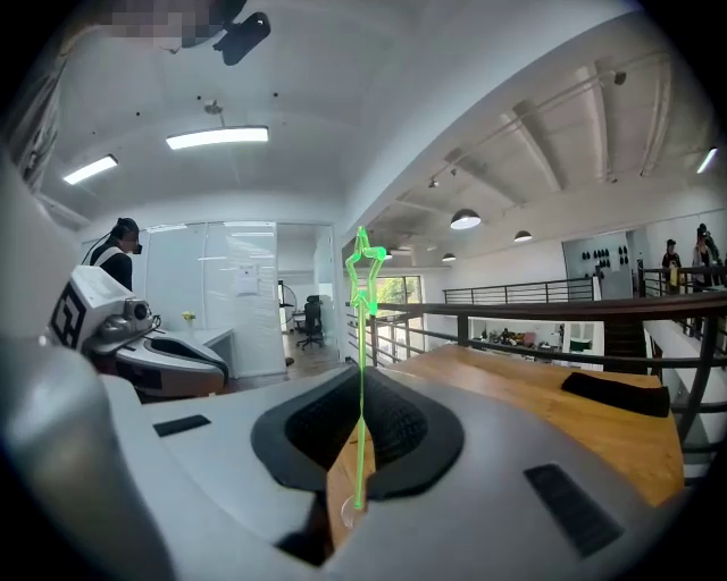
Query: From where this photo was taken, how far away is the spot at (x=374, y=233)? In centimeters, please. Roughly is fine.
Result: 559 centimeters
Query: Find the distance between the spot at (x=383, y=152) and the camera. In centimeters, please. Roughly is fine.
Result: 155 centimeters
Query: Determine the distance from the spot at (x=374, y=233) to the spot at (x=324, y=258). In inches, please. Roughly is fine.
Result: 121 inches
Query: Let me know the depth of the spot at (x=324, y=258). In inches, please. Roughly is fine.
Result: 119 inches
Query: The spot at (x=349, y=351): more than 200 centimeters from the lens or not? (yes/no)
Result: yes
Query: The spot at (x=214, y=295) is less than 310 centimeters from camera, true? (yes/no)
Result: yes
